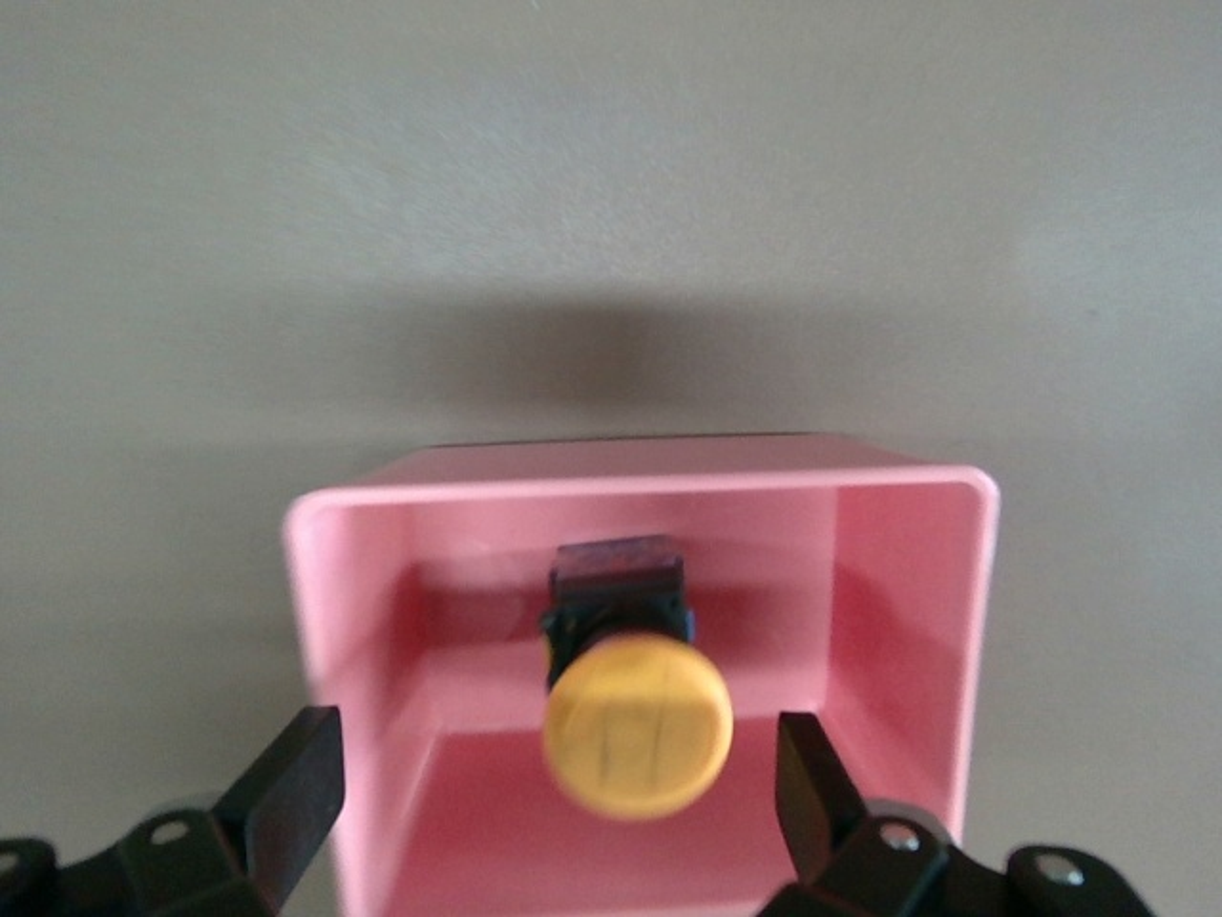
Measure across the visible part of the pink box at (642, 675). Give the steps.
Actual size ≈ 14.3 cm
Opposite edges: (309, 678), (975, 673)
Size in the image = √((975 − 309)² + (678 − 673)²) = 666 px
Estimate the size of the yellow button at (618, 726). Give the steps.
Actual size ≈ 3.9 cm
Opposite edges: (545, 726), (732, 726)
Size in the image = 732 − 545 = 187 px
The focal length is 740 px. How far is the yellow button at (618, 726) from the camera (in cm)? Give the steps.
Depth = focal length × actual size / size in the image = 740 × 3.9 / 187 = 15.4 cm
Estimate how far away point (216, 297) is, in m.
0.202
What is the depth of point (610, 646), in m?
0.154
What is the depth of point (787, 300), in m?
0.212
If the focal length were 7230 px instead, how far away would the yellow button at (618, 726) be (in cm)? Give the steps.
Depth = focal length × actual size / size in the image = 7230 × 3.9 / 187 = 150.8 cm
